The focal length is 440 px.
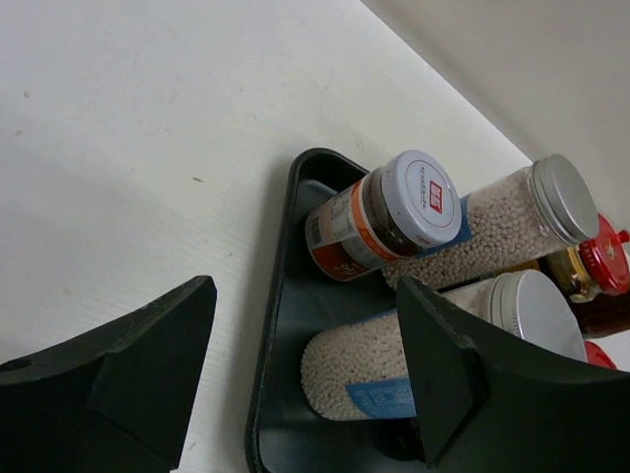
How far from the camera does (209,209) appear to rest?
0.910 ft

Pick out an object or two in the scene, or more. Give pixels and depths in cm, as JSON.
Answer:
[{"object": "white-lidded jar", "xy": [399, 215], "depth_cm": 24.7}]

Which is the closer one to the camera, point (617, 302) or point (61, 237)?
point (61, 237)

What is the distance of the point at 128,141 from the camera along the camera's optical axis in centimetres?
25.9

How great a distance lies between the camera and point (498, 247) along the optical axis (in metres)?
0.28

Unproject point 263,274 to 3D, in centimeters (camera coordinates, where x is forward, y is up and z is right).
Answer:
(28.6, -2.5, -3.4)

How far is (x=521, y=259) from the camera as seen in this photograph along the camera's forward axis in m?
0.29

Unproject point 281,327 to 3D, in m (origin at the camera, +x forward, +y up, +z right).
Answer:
(0.279, -0.059, -0.022)

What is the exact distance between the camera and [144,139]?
0.27 metres

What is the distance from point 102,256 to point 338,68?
0.29 meters

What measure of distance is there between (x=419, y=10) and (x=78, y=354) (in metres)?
0.56

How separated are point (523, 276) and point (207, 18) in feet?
0.97

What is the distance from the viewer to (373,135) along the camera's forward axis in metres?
0.42

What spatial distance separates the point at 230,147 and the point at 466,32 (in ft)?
1.28

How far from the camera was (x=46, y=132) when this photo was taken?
0.759ft

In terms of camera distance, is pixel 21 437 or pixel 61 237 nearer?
pixel 21 437

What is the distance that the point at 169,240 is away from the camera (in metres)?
0.25

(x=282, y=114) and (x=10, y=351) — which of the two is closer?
(x=10, y=351)
